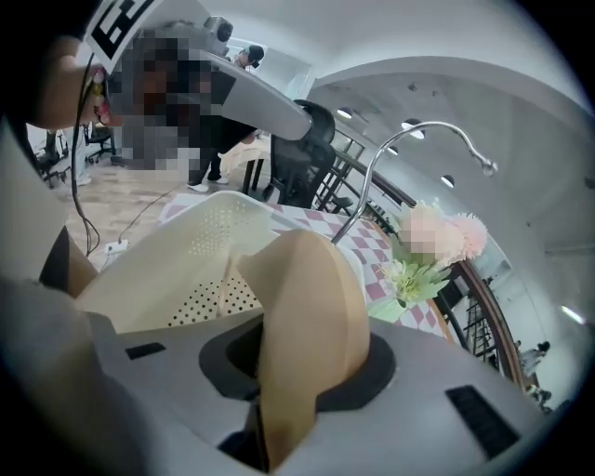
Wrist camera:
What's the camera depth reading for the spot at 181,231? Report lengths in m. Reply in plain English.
Its depth is about 0.148 m.
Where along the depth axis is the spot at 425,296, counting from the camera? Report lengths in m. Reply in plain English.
Maybe 0.176 m.
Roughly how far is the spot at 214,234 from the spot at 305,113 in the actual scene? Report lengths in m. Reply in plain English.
It comes to 0.225 m.
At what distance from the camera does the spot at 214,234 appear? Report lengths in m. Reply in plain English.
Somewhere near 0.225 m.
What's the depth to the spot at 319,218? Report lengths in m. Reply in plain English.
The camera is 0.559 m from the spot at 319,218.
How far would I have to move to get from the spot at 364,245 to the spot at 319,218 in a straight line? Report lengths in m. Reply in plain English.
The distance is about 0.224 m.
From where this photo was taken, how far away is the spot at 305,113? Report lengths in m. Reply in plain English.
It's 0.084 m away.
